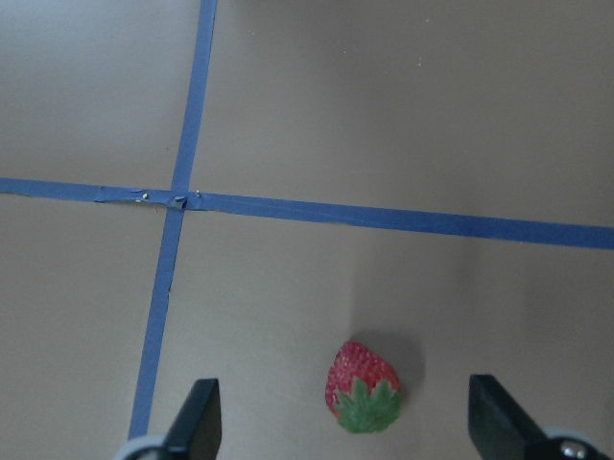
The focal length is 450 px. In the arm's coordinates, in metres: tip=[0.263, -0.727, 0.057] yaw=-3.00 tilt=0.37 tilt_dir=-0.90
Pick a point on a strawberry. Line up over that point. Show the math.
Strawberry: pixel (363, 385)
Going straight down, the gripper lands at: (350, 382)
Gap right in the image ≈ 0.005 m
Gap up in the image ≈ -0.001 m
Image right, in the arm's axes = (cos(yaw), sin(yaw)) = (cos(-3.00), sin(-3.00)) = (-0.990, -0.141)
Image up, in the arm's axes = (-sin(yaw), cos(yaw)) = (0.141, -0.990)
Move = gap right · image right + gap up · image up = 0.005 · (-0.990, -0.141) + (-0.001) · (0.141, -0.990) = (-0.005, 0.000) m
Target = tip + move = (0.263, -0.727) + (-0.005, 0.000) = (0.258, -0.727) m
Length of the move = √((-0.005)² + 0.000²) = 0.005 m
Already lined up (within 0.02 m)? 0.005 < 0.02, so yes
